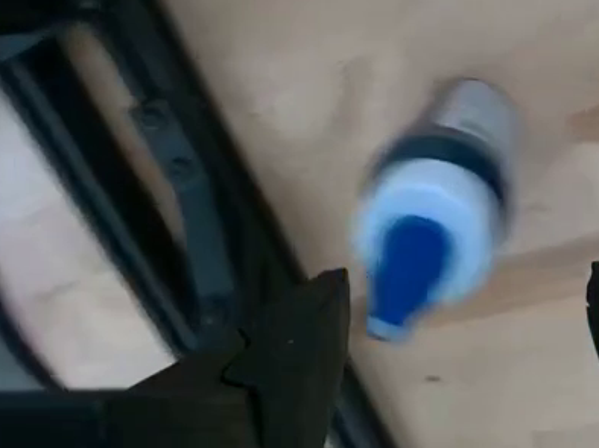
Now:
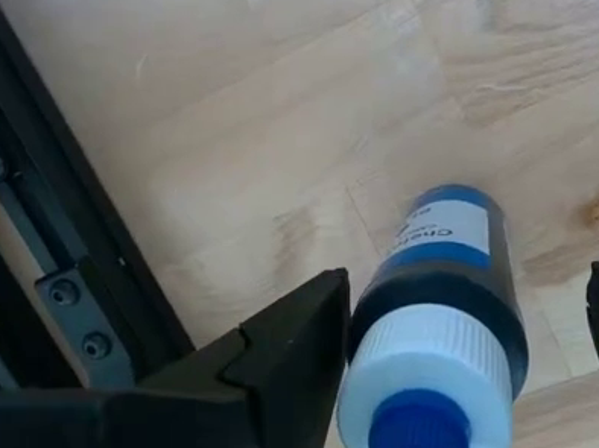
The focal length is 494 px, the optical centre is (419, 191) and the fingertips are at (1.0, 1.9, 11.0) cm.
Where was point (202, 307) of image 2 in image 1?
[271, 147]
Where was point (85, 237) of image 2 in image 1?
[168, 72]
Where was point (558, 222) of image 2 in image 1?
out of view
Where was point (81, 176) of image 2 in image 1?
[161, 14]
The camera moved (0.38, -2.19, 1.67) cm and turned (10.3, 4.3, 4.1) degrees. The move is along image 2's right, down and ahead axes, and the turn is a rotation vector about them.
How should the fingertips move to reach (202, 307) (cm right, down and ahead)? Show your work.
Same point in image 1: (271, 147)
Lens distortion: small
Corrected for the turn = (271, 147) rotated by (-10.3, -4.3, -4.1) degrees = (230, 248)
Parallax in y = 248 - 307 = -59 px
Pixels from centre = 248 - 191 = 57 px
Depth = (focal length * move down - pixels from centre * move ahead) / parallax = (494 * (-2.19) - 57 * 1.67) / (-59) = (-1081.86 - 95.19) / (-59) = -1177.05 / (-59) = 19.9 cm
Right of the camera = (x - centre x) * depth / focal length = (202 - 419) * 19.9 / 494 = -8.7 cm
Down from the camera = (y - centre y) * depth / focal length = (307 - 191) * 19.9 / 494 = 4.7 cm
From the fingertips = (right, down, depth) - fingertips = (-8.7, 4.7, 19.9) - (1.0, 1.9, 11.0) = (-9.7, 2.8, 8.9) cm
Would closing now pinch that exact spot? no
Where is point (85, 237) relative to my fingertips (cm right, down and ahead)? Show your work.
Same point in image 1: (168, 72)
Lens distortion: small
Corrected for the turn = (168, 72) rotated by (-10.3, -4.3, -4.1) degrees = (121, 180)
Parallax in y = 180 - 237 = -57 px
Pixels from centre = 180 - 191 = -11 px
Depth = (focal length * move down - pixels from centre * move ahead) / parallax = (494 * (-2.19) - (-11) * 1.67) / (-57) = (-1081.86 - (-18.37)) / (-57) = -1063.49 / (-57) = 18.7 cm
Right of the camera = (x - centre x) * depth / focal length = (85 - 419) * 18.7 / 494 = -12.6 cm
Down from the camera = (y - centre y) * depth / focal length = (237 - 191) * 18.7 / 494 = 1.7 cm
From the fingertips = (right, down, depth) - fingertips = (-12.6, 1.7, 18.7) - (1.0, 1.9, 11.0) = (-13.6, -0.2, 7.7) cm
Would closing now pinch that exact spot? no
